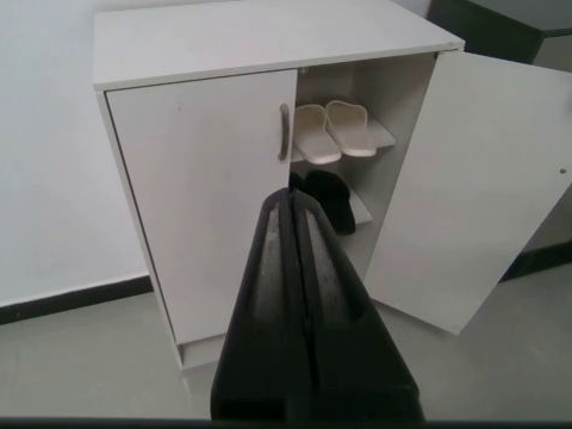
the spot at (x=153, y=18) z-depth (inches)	26.4
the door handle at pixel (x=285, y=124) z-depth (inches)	24.9
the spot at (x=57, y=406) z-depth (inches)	40.4
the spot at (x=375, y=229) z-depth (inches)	40.7
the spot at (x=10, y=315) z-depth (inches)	44.9
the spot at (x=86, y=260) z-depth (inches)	43.8
